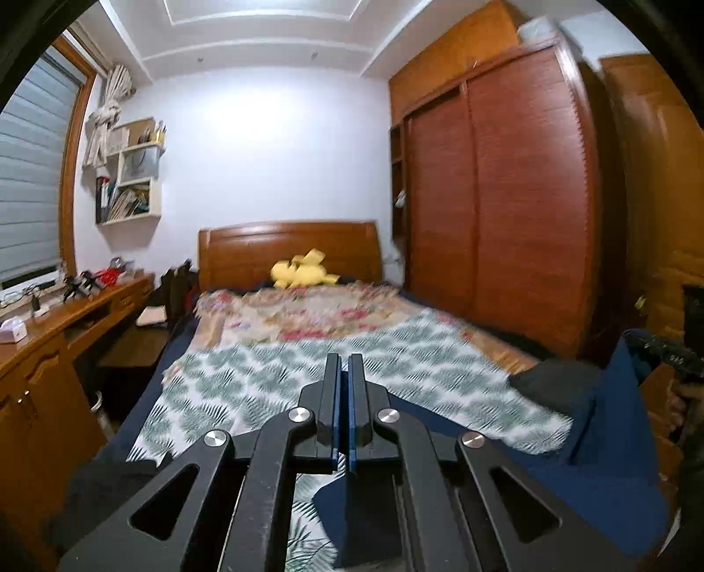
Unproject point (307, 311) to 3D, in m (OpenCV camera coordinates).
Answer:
(-0.213, 0.068, 1.497)

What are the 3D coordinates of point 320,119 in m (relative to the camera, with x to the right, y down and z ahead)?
(-0.193, -1.368, 1.747)

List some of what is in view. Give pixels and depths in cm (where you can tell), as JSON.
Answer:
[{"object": "wooden desk", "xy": [57, 334]}, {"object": "wardrobe", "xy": [505, 211], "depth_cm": 99.3}, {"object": "bed", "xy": [396, 365], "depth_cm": 89.0}, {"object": "large navy blue jacket", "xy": [606, 448]}, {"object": "yellow plush toy", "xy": [304, 274], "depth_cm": 171.7}]

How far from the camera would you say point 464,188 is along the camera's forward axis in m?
1.223

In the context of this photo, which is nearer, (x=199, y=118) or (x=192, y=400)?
(x=192, y=400)

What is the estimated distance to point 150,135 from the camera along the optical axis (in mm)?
1223

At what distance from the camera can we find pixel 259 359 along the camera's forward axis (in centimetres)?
93.0

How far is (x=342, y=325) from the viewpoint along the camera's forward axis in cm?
128.6

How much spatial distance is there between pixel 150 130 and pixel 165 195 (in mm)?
510

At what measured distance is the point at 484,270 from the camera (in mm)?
1167

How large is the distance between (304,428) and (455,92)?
1.687m

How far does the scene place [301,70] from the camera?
158.1 cm

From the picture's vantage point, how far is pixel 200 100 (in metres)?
1.395

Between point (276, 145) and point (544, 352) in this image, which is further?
point (276, 145)

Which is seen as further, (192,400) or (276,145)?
(276,145)

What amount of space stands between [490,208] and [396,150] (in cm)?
116.5

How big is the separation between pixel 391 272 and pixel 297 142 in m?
1.260

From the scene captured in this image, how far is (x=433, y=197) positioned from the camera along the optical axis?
4.894 feet
